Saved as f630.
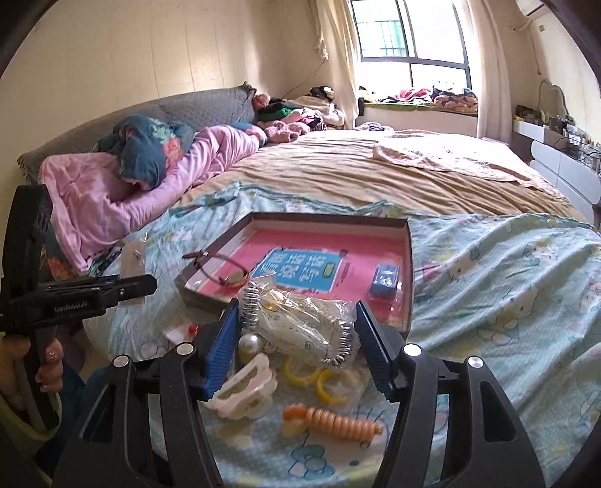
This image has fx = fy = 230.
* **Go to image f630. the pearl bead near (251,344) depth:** 20.5 cm
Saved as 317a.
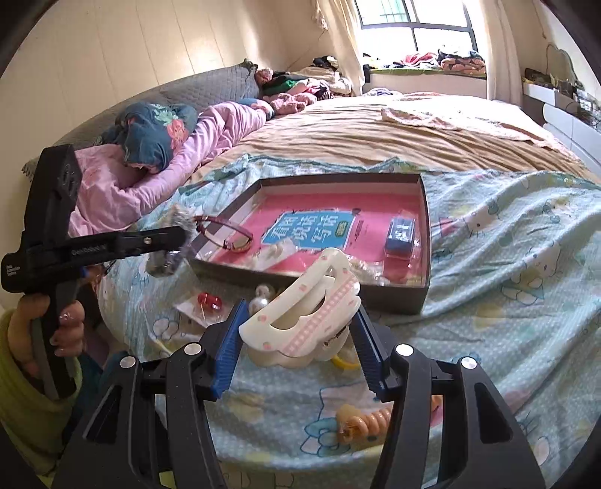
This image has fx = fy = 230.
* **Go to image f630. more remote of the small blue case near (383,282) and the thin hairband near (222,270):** the thin hairband
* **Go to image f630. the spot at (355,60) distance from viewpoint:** 202.5 cm
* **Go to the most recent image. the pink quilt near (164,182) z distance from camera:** 63.4 cm
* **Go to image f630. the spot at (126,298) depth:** 14.5 cm
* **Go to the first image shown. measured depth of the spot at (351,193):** 56.9 cm
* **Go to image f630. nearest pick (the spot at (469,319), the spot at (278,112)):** the spot at (469,319)
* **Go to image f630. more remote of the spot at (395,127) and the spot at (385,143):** the spot at (395,127)
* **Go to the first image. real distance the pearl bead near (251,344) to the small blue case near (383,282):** 15.9 cm
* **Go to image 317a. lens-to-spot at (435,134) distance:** 52.2 cm
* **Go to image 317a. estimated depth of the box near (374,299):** 18.9 cm
